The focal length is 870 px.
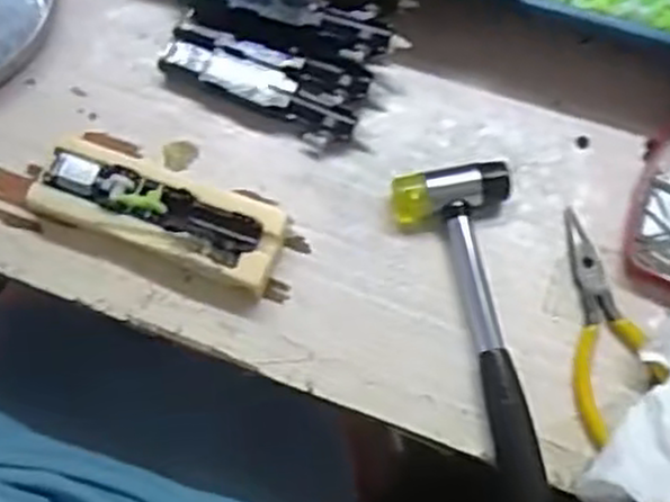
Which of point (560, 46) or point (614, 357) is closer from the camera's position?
point (614, 357)

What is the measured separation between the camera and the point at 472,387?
0.456 meters

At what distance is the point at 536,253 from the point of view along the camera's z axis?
1.580ft

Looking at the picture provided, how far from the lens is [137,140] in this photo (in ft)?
1.640

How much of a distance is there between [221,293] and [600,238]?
20.9cm

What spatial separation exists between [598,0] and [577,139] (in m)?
0.077

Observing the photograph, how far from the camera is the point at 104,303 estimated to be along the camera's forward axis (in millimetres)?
467

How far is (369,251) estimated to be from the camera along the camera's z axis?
0.481m

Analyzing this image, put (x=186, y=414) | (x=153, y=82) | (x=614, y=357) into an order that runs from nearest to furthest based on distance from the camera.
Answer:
(x=614, y=357) → (x=153, y=82) → (x=186, y=414)

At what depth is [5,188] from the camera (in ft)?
1.608

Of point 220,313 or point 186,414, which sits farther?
point 186,414

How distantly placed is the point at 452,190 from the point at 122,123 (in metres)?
0.196

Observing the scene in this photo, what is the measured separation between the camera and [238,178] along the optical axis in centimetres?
49.4

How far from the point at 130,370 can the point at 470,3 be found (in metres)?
0.333

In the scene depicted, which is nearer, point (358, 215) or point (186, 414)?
point (358, 215)

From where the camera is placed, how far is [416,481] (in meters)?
0.947

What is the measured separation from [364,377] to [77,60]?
0.839 feet

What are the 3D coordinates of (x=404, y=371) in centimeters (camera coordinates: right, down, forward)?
(3.6, 6.3, 45.9)

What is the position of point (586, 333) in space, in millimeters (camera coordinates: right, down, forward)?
(131, 43, 463)

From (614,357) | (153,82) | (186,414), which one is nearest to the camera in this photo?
(614,357)

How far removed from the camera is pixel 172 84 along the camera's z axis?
0.507 metres

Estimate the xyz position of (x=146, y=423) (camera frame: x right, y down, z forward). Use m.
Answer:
(-0.130, 0.119, 0.595)

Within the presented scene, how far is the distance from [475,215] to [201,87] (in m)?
0.176
